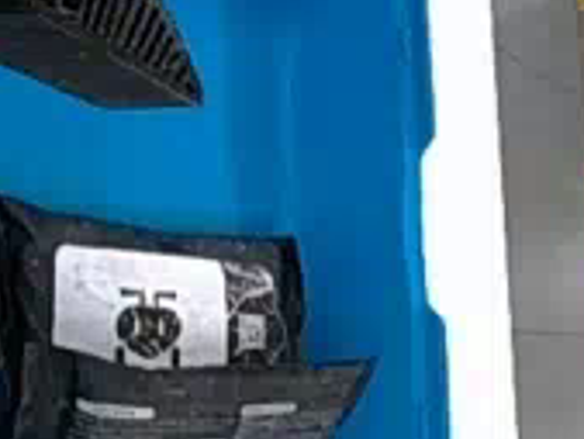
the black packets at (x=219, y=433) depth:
10.6 inches
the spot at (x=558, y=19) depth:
93.3 inches
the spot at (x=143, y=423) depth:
9.9 inches
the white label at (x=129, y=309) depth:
11.1 inches
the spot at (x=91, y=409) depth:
9.7 inches
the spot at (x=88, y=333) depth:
10.6 inches
